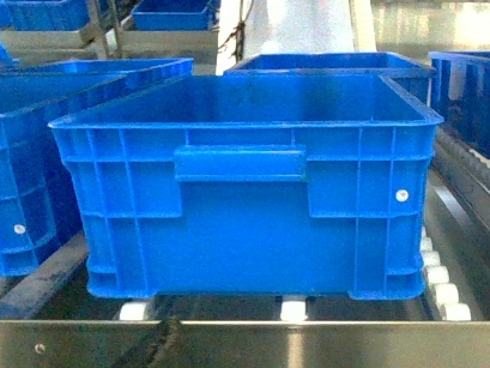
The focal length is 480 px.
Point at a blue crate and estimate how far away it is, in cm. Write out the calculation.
Pixel: (230, 184)
Edges: (74, 185), (424, 186)
Size in pixels = √((424 − 74)² + (186 − 185)²) = 350 px
Actual size ≈ 29.2 cm
Distance = focal length × actual size / size in pixels = 480 × 29.2 / 350 = 40.0 cm
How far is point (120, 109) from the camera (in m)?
0.500
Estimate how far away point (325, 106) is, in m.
0.777
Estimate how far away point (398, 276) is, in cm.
42.7
